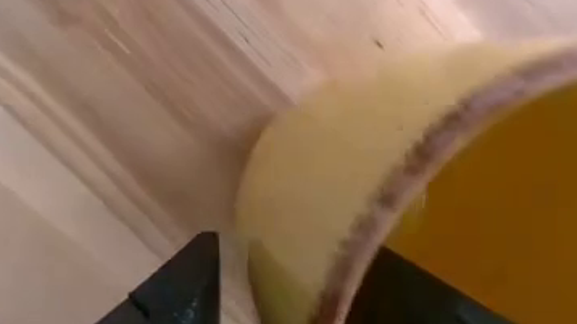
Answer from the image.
Getting the TCP in line with the wooden board located at [16, 47] takes 0.070 m left and 0.035 m up.
The wooden board located at [16, 47] lies ahead of the gripper tips, along the gripper axis, by 0.052 m.
